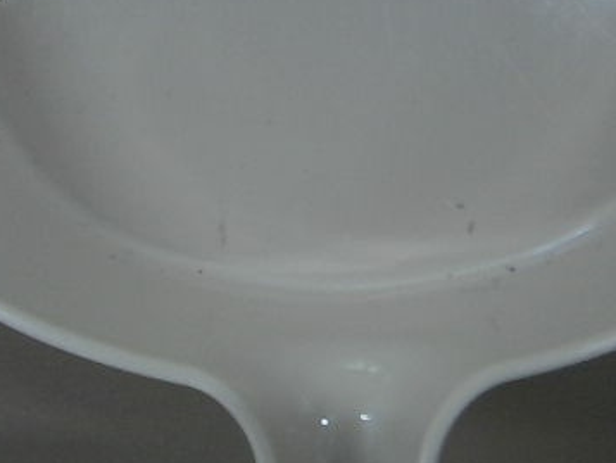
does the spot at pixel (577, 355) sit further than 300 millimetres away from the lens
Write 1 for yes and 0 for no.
0
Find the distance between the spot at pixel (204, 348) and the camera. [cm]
16.3 centimetres
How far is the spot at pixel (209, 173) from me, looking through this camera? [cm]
20.2 centimetres
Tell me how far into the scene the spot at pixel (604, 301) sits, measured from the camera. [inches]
6.4 inches
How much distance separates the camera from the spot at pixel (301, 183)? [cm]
20.1 centimetres
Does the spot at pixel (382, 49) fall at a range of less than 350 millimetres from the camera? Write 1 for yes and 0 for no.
1
